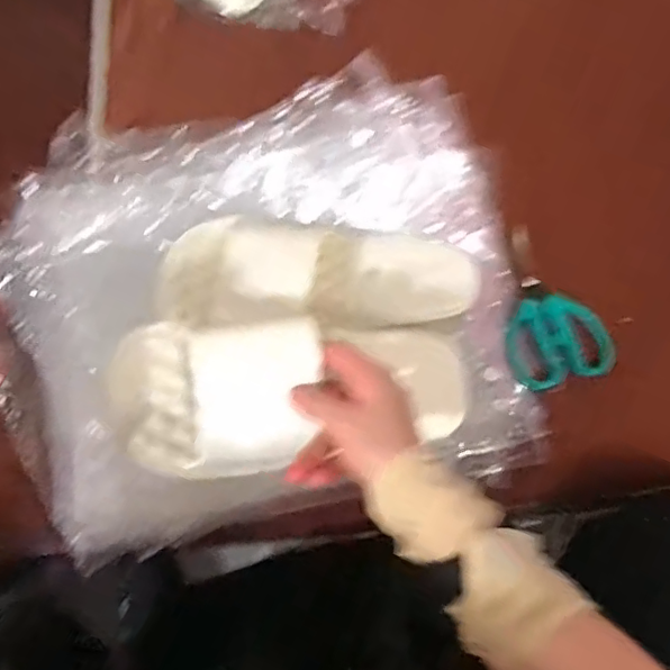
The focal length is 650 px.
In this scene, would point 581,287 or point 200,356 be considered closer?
point 200,356

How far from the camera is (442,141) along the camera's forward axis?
1.911ft

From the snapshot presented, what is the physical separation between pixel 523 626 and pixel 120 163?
20.14 inches

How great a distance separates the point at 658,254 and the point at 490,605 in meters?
0.469

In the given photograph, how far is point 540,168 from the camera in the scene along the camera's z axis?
0.717 meters

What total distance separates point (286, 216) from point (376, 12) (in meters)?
0.281

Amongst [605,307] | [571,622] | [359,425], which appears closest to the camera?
[571,622]

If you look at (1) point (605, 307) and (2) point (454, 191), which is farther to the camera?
(1) point (605, 307)

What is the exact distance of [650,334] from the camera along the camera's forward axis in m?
0.660

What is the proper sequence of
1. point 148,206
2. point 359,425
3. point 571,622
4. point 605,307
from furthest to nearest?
point 605,307
point 148,206
point 359,425
point 571,622

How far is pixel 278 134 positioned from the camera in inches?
23.86

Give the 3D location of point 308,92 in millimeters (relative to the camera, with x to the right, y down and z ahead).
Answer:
(-22, -216, 603)

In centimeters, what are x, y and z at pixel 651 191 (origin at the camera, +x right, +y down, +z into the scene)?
(33.4, -15.1, 67.4)

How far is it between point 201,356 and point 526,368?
287 mm

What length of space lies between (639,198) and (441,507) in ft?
1.574

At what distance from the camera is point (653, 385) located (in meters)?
0.649

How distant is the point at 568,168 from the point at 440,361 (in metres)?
0.310

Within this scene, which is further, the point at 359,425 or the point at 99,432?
the point at 99,432

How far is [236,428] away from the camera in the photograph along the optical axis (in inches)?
17.96

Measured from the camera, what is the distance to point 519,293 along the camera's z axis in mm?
594

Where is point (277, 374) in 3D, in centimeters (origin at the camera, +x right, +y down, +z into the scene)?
(-4.0, 2.9, 46.3)

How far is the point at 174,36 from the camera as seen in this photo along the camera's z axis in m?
0.712

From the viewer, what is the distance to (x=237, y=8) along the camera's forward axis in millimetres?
713
